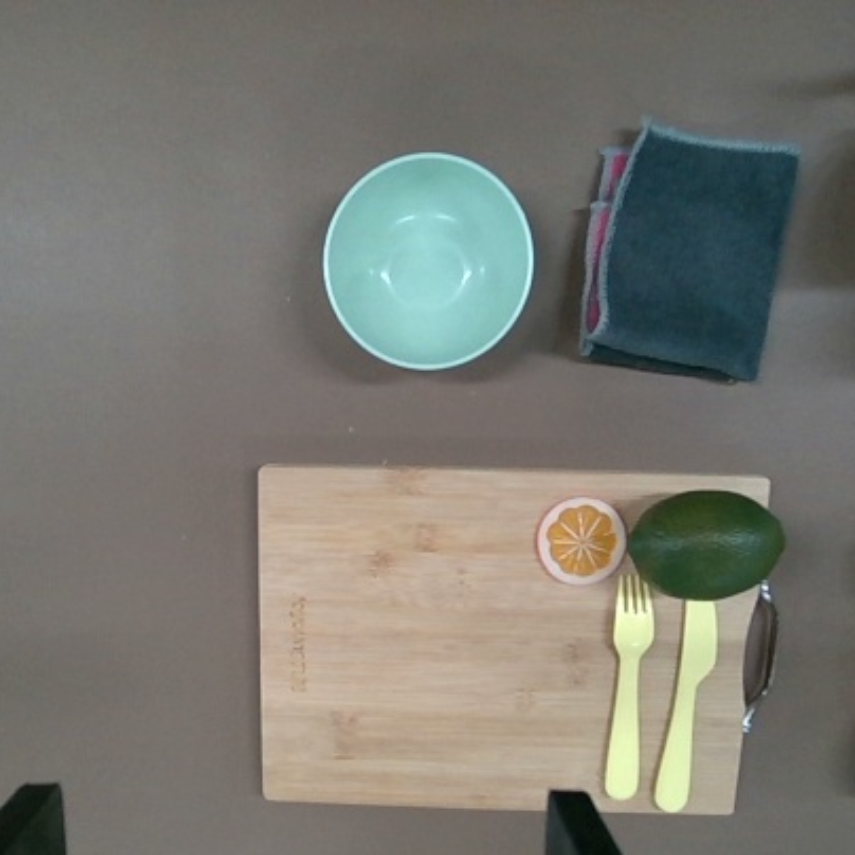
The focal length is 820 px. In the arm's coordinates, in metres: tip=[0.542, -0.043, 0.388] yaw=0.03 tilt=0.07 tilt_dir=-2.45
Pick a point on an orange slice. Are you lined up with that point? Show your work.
Orange slice: pixel (580, 538)
Spot straight below the gripper: (378, 508)
Error right in the picture ≈ 0.131 m
Error up in the picture ≈ -0.019 m
Picture right, in the arm's axes = (cos(yaw), sin(yaw)) = (cos(0.03), sin(0.03)) = (1.000, 0.030)
Picture up, in the arm's axes = (-sin(yaw), cos(yaw)) = (-0.030, 1.000)
Move = error right * picture right + error up * picture up = 0.131 * (1.000, 0.030) + (-0.019) * (-0.030, 1.000) = (0.132, -0.015) m
Goal = tip + move = (0.542, -0.043) + (0.132, -0.015) = (0.674, -0.058) m
Length of the move = sqrt(0.132^2 + (-0.015)^2) = 0.133 m
Lined up (within 0.02 m)? 0.133 >= 0.02, so no
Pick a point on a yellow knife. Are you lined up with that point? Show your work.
Yellow knife: pixel (697, 629)
Spot straight below the gripper: (378, 508)
Error right in the picture ≈ 0.212 m
Error up in the picture ≈ -0.081 m
Picture right, in the arm's axes = (cos(yaw), sin(yaw)) = (cos(0.03), sin(0.03)) = (1.000, 0.030)
Picture up, in the arm's axes = (-sin(yaw), cos(yaw)) = (-0.030, 1.000)
Move = error right * picture right + error up * picture up = 0.212 * (1.000, 0.030) + (-0.081) * (-0.030, 1.000) = (0.214, -0.075) m
Goal = tip + move = (0.542, -0.043) + (0.214, -0.075) = (0.756, -0.118) m
Length of the move = sqrt(0.214^2 + (-0.075)^2) = 0.227 m
Lined up (within 0.02 m)? 0.227 >= 0.02, so no
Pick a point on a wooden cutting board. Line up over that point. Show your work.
Wooden cutting board: pixel (434, 676)
Spot straight below the gripper: (378, 508)
Error right in the picture ≈ 0.038 m
Error up in the picture ≈ -0.116 m
Picture right, in the arm's axes = (cos(yaw), sin(yaw)) = (cos(0.03), sin(0.03)) = (1.000, 0.030)
Picture up, in the arm's axes = (-sin(yaw), cos(yaw)) = (-0.030, 1.000)
Move = error right * picture right + error up * picture up = 0.038 * (1.000, 0.030) + (-0.116) * (-0.030, 1.000) = (0.041, -0.115) m
Goal = tip + move = (0.542, -0.043) + (0.041, -0.115) = (0.583, -0.158) m
Length of the move = sqrt(0.041^2 + (-0.115)^2) = 0.122 m
Lined up before moving (within 0.02 m)? 0.122 >= 0.02, so no
